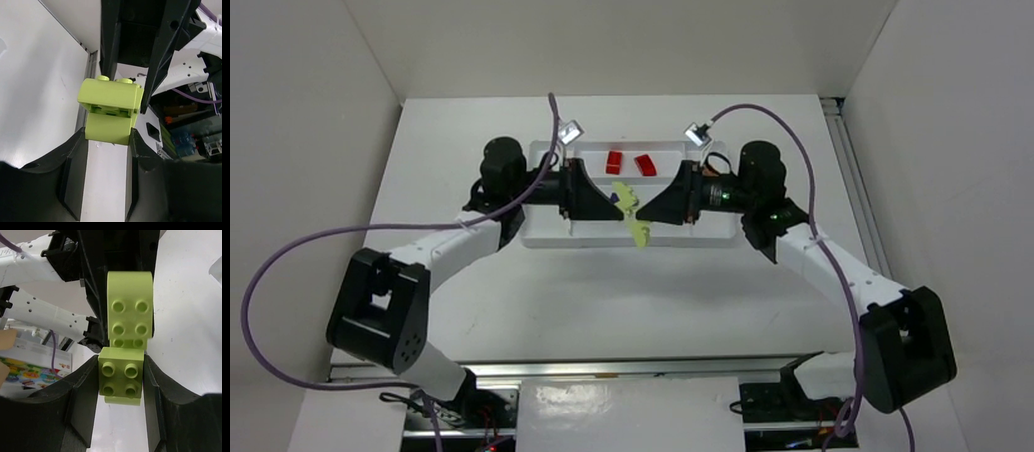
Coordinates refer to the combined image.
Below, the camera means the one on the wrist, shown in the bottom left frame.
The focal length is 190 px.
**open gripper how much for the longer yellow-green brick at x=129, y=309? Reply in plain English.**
The longer yellow-green brick at x=129, y=309: about 3.1 cm.

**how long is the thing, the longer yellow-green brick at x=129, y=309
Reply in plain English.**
Roughly 5.6 cm.

